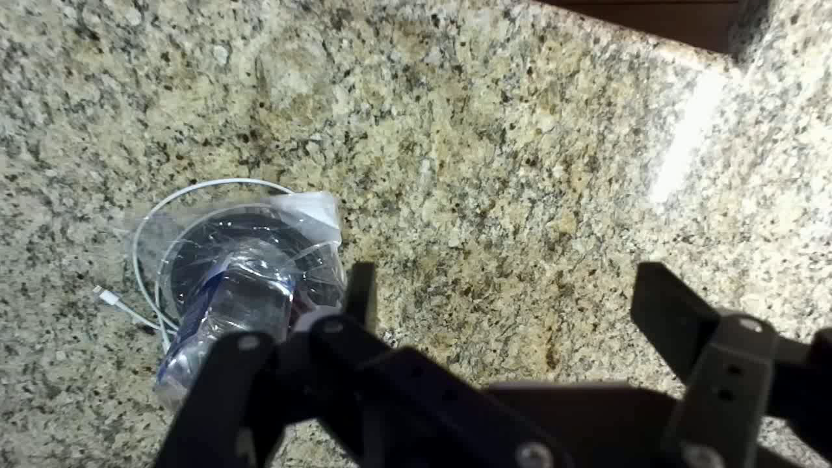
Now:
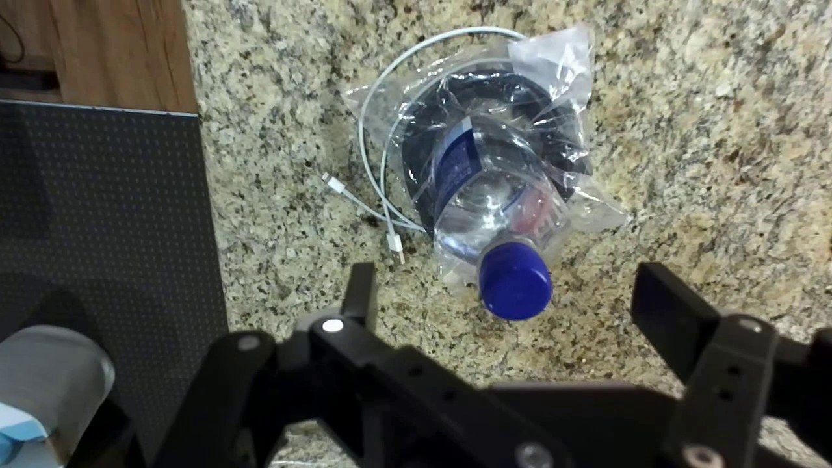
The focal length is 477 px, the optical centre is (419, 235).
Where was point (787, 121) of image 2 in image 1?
[504, 268]
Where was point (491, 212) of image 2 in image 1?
hidden
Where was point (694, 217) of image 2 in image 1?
[441, 336]
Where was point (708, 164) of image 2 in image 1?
[448, 296]
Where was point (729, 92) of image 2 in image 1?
[459, 245]
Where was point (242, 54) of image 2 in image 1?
[8, 177]
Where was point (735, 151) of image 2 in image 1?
[468, 287]
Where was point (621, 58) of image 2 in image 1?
[371, 212]
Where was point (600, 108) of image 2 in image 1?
[356, 249]
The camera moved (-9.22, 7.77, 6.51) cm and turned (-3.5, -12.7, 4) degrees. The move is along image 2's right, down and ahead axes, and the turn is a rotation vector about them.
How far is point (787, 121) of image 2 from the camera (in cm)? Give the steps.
Same point in image 1: (504, 268)
Lens distortion: small
With the camera's turn undone = (504, 268) rotated by (3.5, 12.7, -4) degrees = (620, 230)
Shift in x = 620 - 787 = -167 px
Pixels from centre = 620 - 419 = 201 px
Depth = (focal length * move right - pixels from centre * move ahead) / shift = (477 * (-9.22) - 201 * 6.51) / (-167) = (-4397.94 - 1308.51) / (-167) = -5706.45 / (-167) = 34.2 cm
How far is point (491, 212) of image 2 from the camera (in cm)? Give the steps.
Same point in image 1: hidden, so can't triangulate
Depth by eye ≈ 24.4 cm
